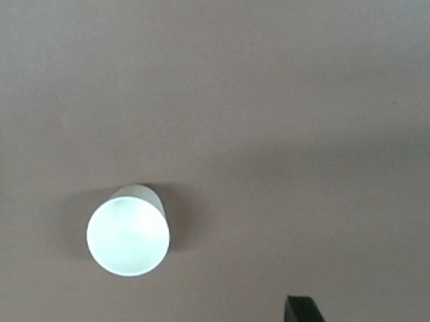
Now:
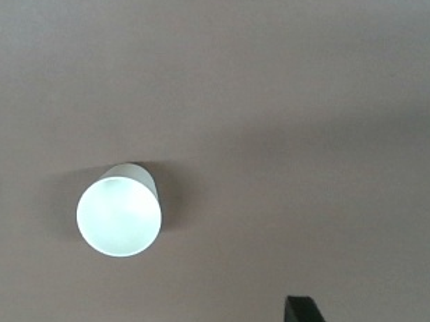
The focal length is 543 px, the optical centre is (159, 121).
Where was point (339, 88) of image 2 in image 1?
[343, 115]
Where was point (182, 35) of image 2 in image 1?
[191, 61]
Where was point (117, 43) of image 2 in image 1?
[129, 68]
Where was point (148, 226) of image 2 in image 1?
[156, 246]
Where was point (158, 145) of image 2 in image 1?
[166, 167]
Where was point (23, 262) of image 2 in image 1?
[30, 281]
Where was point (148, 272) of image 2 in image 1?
[154, 292]
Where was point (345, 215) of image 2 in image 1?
[348, 239]
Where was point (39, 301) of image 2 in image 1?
[45, 320]
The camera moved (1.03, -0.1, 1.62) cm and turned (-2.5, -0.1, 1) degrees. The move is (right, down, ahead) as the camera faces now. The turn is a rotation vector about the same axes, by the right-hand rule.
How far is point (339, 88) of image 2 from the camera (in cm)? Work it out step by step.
Match in image 1: (343, 115)
Lens distortion: small
With the camera's turn undone = (343, 115) rotated by (2.5, 0.1, -1) degrees = (344, 88)
Shift in x = 344 - 339 = 5 px, too small to triangulate
Depth by eye ≈ 54.2 cm
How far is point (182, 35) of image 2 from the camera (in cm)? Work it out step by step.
Match in image 1: (191, 61)
Lens distortion: small
With the camera's turn undone = (191, 61) rotated by (2.5, 0.1, -1) degrees = (191, 36)
Shift in x = 191 - 182 = 9 px, too small to triangulate
Depth by eye ≈ 53.8 cm
